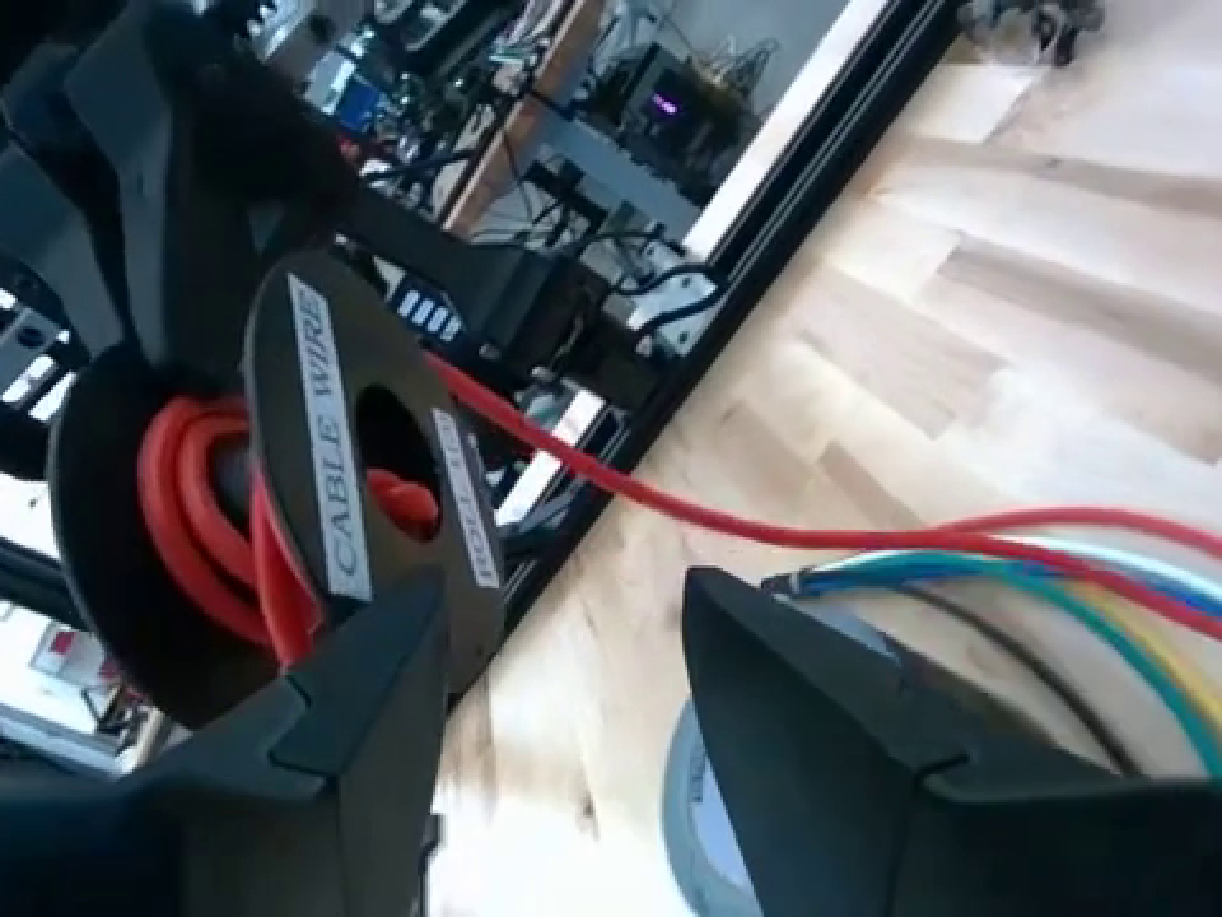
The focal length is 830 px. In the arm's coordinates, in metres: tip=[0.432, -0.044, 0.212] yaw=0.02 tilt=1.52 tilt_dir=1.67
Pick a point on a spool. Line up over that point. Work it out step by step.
Spool: at (299, 485)
Where the gripper would land: (574, 591)
Gap right in the image ≈ -0.005 m
Gap up in the image ≈ -0.001 m
Image right, in the arm's axes = (cos(yaw), sin(yaw)) = (cos(0.02), sin(0.02)) = (1.000, 0.020)
Image up, in the arm's axes = (-sin(yaw), cos(yaw)) = (-0.020, 1.000)
Move = gap right * image right + gap up * image up = -0.005 * (1.000, 0.020) + (-0.001) * (-0.020, 1.000) = (-0.005, -0.001) m
Goal = tip + move = (0.432, -0.044) + (-0.005, -0.001) = (0.427, -0.045) m
Distance to move = sqrt((-0.005)^2 + (-0.001)^2) = 0.005 m
Already lined up (within 0.02 m)? 0.005 < 0.02, so yes
